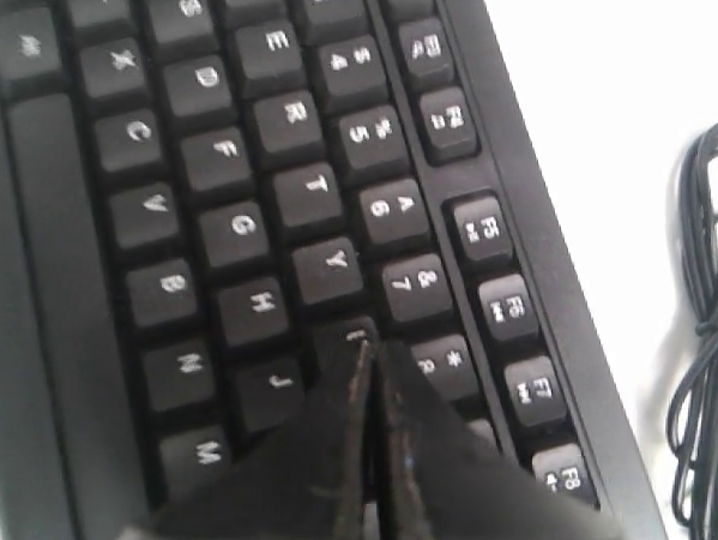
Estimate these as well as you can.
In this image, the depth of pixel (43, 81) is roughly 144 millimeters.
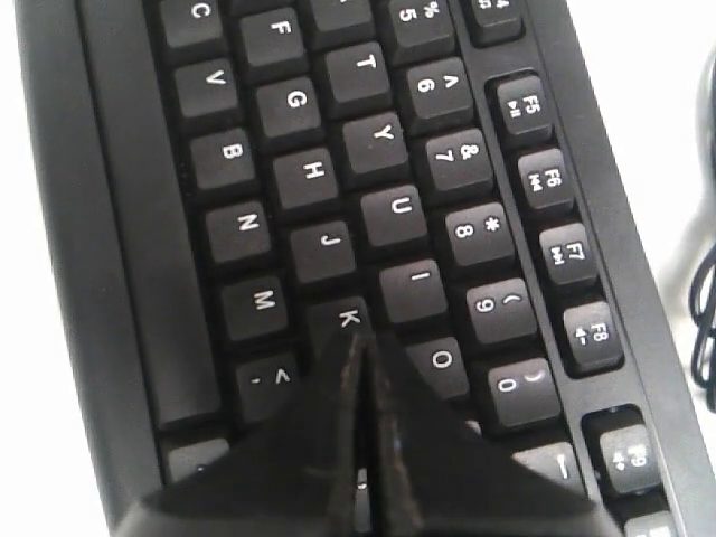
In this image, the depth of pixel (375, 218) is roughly 133 millimeters.
